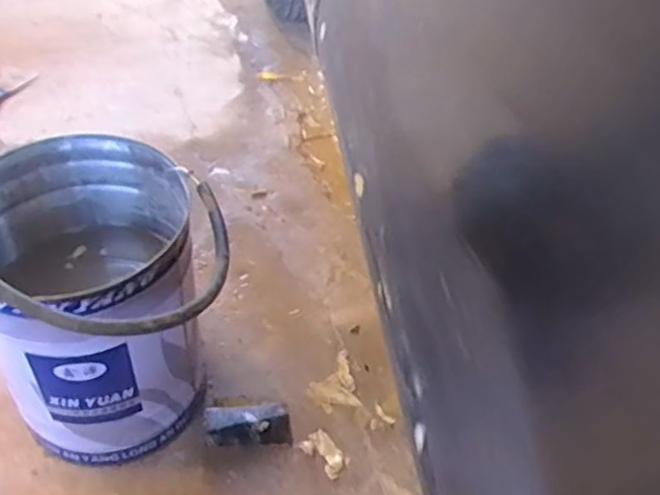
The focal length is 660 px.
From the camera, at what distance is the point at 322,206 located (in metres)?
1.330

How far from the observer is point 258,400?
3.195ft

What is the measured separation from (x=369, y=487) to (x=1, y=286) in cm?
55.1

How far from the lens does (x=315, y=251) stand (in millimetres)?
1248

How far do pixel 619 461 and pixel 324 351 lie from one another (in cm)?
46.3

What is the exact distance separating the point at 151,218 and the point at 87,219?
0.091m

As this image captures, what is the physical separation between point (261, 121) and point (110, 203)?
29.62 inches

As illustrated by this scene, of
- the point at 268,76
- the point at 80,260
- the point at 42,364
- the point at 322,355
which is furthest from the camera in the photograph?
the point at 268,76

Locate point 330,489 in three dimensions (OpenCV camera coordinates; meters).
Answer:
(0.001, 0.324, 0.885)

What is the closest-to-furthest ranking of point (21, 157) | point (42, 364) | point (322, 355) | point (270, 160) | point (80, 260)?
point (42, 364) < point (21, 157) < point (80, 260) < point (322, 355) < point (270, 160)

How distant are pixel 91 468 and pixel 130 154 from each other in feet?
1.367

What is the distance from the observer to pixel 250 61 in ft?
5.895

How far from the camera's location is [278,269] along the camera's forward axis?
120.1 cm

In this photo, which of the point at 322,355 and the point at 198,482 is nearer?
the point at 198,482

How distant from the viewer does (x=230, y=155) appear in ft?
4.706

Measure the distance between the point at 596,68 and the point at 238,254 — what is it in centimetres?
69.8

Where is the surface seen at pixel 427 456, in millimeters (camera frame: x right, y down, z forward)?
(60, 129, 410)

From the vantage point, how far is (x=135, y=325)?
0.570 m

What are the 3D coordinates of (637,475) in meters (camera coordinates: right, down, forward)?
(0.326, 0.242, 0.717)

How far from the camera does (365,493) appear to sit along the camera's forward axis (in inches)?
35.15

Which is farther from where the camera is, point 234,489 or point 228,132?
point 228,132

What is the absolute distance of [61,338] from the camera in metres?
0.672

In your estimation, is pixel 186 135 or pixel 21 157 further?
pixel 186 135
